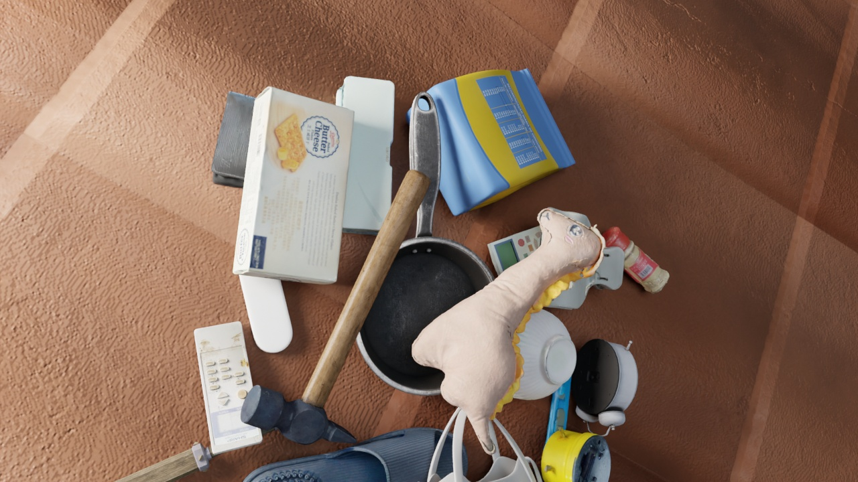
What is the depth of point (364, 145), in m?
0.735
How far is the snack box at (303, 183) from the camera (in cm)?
70.1
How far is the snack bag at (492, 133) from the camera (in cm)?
81.6
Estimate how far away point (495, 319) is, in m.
0.674
